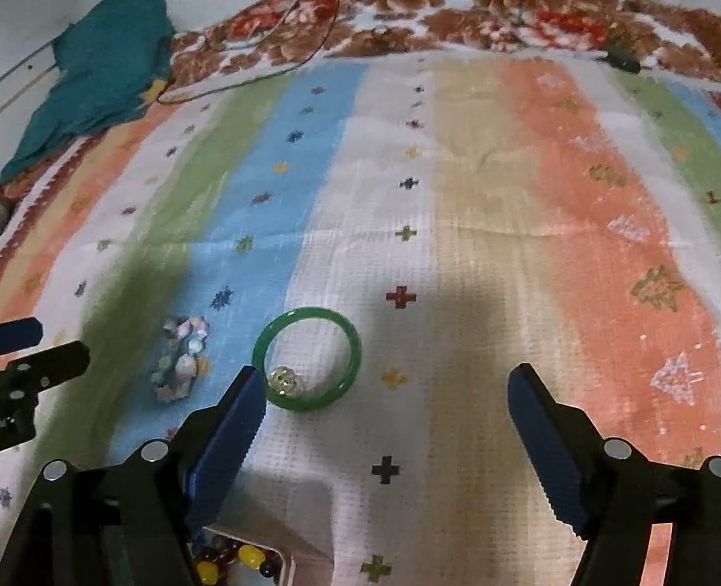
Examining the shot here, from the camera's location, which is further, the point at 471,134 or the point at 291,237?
the point at 471,134

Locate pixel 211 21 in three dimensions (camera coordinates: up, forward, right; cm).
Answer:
(69.1, 77.2, -40.7)

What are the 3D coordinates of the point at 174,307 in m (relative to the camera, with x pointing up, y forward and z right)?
(-0.013, 0.297, -0.155)

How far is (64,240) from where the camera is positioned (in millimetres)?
392

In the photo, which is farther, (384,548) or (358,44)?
(358,44)

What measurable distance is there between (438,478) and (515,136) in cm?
33.3

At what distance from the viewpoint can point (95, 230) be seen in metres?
0.388

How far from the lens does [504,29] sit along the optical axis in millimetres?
539

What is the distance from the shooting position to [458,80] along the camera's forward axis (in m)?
0.455

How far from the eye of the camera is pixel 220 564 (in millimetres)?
163

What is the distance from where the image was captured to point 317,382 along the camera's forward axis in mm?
235

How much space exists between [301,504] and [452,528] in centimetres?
8.2

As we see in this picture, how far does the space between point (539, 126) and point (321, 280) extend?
0.290m

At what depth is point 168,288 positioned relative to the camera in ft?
1.022

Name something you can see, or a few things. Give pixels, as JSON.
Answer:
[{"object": "beaded bracelet", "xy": [181, 353]}, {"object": "green bangle", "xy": [307, 360]}]

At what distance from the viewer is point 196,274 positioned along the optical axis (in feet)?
1.031

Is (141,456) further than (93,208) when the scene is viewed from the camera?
No

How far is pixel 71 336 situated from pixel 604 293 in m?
0.449
